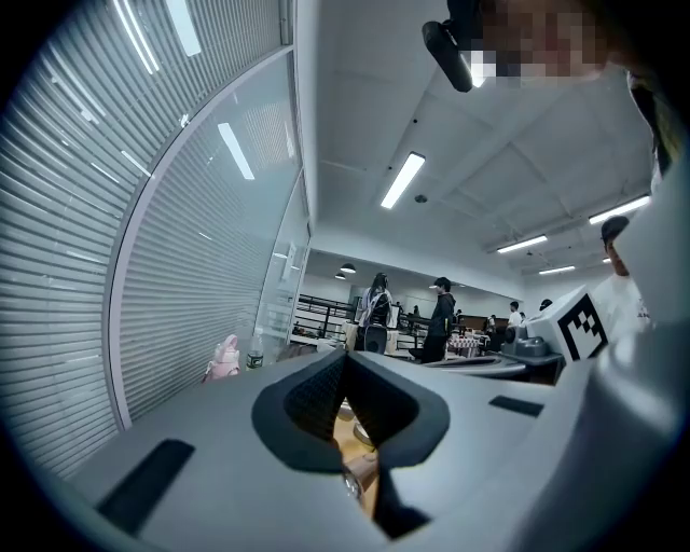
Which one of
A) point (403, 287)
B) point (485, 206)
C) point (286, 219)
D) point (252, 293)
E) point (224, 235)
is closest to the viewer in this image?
point (224, 235)

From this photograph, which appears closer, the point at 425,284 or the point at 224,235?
the point at 224,235

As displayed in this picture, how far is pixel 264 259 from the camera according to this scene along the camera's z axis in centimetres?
119.1

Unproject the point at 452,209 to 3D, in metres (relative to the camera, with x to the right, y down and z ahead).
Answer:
(2.542, -1.514, 3.311)

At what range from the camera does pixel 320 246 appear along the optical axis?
3.571m

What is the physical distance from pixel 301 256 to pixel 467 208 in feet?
12.573

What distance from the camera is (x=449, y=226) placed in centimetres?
393.9

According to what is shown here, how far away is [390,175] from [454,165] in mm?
1187

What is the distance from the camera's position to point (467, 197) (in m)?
2.829

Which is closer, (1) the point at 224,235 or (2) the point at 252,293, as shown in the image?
(1) the point at 224,235

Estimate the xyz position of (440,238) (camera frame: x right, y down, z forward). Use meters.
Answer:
(2.615, -0.951, 4.044)

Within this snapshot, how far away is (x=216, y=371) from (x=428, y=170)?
3.671 meters

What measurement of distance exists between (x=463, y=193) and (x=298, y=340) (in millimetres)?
4730

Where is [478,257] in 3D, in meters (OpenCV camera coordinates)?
(4.110, -0.503, 4.198)

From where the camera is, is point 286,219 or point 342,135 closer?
point 286,219

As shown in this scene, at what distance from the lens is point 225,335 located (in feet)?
2.603

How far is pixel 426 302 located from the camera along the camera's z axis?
492.7 centimetres

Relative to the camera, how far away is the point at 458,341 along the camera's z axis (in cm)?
262.9

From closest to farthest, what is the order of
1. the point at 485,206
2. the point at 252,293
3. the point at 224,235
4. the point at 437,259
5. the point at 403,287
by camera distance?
the point at 224,235
the point at 252,293
the point at 485,206
the point at 437,259
the point at 403,287

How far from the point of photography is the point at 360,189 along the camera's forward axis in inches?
131.23

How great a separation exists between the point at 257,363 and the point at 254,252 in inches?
28.19

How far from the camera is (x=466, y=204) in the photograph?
3019 millimetres

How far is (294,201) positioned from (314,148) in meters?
0.727
